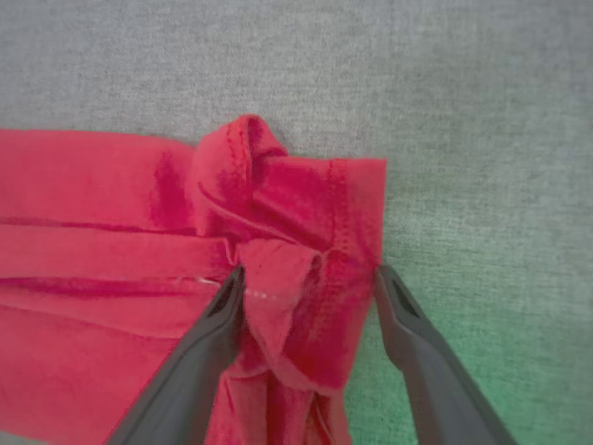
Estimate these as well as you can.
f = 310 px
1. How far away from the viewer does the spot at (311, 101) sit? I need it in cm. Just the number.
11.1
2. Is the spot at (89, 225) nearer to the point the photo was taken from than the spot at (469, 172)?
no
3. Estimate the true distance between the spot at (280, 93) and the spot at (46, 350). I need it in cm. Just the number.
14.3
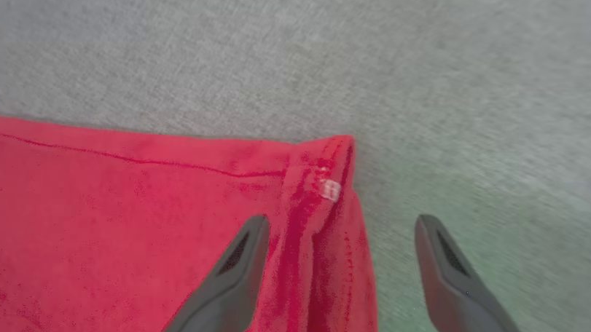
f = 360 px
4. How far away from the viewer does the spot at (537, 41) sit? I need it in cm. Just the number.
14.1
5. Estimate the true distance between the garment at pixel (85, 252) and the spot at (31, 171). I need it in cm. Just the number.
4.1
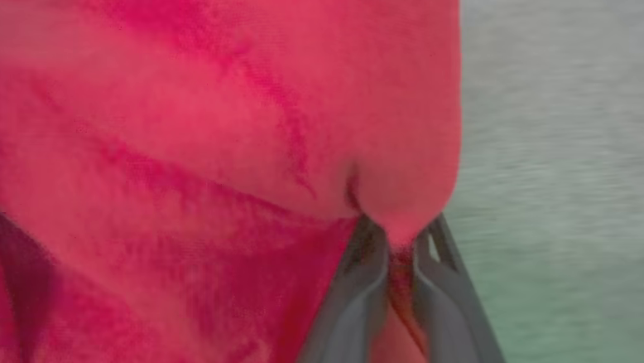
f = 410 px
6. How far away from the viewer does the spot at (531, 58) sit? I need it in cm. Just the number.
13.3
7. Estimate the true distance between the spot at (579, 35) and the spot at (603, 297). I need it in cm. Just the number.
9.2
